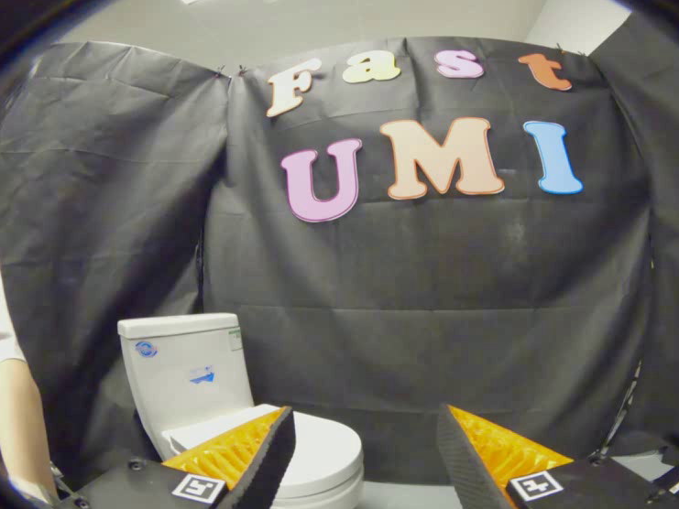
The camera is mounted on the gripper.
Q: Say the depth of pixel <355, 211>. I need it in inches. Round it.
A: 36 inches
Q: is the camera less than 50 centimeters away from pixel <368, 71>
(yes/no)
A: no
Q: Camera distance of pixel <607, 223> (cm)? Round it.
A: 61 centimeters
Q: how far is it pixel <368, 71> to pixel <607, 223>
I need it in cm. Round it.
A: 99 centimeters
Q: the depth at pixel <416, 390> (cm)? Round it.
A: 77 centimeters
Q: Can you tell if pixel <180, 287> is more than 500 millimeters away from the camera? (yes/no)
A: yes
